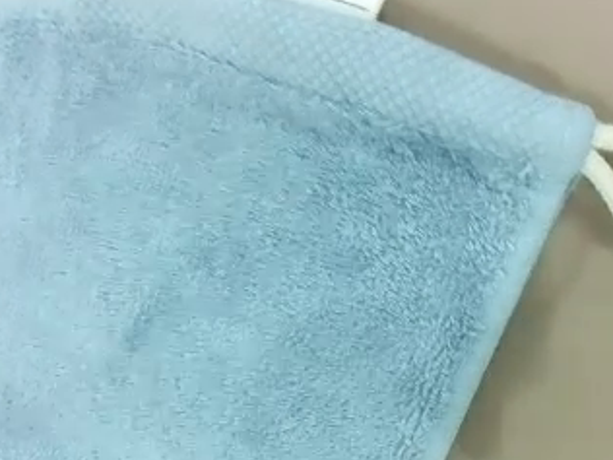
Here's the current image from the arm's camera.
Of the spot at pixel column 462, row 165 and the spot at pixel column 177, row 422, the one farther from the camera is the spot at pixel column 177, row 422.
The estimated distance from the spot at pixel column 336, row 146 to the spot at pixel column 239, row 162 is 2.3cm.
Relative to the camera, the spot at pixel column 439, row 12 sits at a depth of 15.2cm.
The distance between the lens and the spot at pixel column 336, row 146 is 16.0cm.
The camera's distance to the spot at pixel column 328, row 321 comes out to 16.4cm.
